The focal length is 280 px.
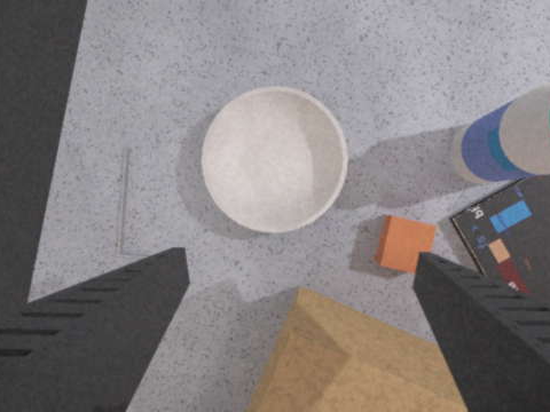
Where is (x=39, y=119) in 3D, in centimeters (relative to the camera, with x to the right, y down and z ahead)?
(-75.2, -28.0, 98.7)

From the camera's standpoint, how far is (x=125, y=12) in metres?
0.218

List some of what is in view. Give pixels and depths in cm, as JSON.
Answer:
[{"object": "block", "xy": [403, 243], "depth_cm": 17.0}, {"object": "hex key", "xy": [123, 212], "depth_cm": 21.4}, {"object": "bowl", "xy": [274, 159], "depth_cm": 19.7}]

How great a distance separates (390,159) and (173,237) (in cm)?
16.6

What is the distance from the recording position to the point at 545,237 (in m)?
0.164

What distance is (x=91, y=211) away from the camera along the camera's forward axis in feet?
0.725

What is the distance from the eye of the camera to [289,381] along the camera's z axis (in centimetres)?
12.4

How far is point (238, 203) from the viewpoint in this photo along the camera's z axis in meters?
0.192

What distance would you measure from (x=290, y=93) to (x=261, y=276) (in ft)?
0.416

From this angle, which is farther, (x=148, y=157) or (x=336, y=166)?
(x=148, y=157)

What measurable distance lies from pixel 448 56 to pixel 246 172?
0.539 feet

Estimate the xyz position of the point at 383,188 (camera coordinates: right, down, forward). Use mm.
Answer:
(77, -13, 189)

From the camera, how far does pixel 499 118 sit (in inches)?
5.22

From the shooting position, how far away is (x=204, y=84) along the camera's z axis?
209mm

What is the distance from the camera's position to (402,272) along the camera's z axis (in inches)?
7.34

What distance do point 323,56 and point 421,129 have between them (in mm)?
87
